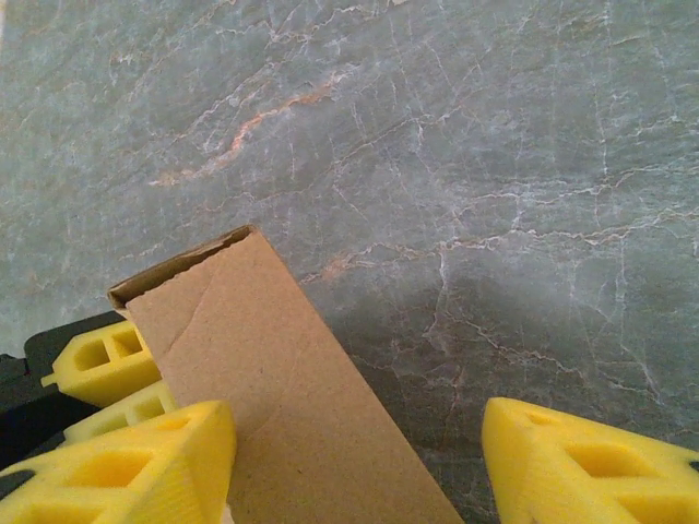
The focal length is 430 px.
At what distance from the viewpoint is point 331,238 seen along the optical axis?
23.0 cm

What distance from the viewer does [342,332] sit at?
22.3 cm

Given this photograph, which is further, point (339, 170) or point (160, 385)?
point (339, 170)

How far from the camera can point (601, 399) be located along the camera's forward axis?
15.9 cm

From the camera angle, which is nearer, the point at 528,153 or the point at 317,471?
the point at 317,471

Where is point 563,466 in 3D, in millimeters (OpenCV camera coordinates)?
(31, 31, 63)

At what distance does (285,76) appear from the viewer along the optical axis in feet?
0.834

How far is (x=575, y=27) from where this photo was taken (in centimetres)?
17.0

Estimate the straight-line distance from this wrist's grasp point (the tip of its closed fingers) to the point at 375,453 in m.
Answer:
0.011

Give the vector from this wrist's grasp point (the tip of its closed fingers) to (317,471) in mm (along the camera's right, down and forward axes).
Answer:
(-9, 13, 3)

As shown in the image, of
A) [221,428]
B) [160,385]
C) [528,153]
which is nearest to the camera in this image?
[221,428]

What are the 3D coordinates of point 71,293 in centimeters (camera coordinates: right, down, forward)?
(-25.7, 3.2, 38.5)

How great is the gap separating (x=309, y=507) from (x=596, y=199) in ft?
0.480

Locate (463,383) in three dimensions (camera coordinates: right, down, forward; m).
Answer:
(0.048, 0.055, 0.187)

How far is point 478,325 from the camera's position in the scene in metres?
0.185

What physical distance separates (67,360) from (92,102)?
0.330 metres

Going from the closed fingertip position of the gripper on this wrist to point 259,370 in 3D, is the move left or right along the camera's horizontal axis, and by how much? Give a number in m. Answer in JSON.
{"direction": "left", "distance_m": 0.024}

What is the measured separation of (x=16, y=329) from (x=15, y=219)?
0.119 metres

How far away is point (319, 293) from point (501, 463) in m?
0.157

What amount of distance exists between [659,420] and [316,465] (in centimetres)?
12.8

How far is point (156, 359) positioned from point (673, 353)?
167 millimetres

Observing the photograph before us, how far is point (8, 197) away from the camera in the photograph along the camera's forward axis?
47.7cm

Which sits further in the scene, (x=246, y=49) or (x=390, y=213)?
(x=246, y=49)

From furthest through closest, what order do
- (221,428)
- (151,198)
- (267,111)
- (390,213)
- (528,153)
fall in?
(151,198) → (267,111) → (390,213) → (528,153) → (221,428)

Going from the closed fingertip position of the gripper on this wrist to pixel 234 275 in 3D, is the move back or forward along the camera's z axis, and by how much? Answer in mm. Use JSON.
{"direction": "forward", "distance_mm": 21}

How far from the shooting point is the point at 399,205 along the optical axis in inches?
8.23

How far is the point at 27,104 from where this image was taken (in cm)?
46.1
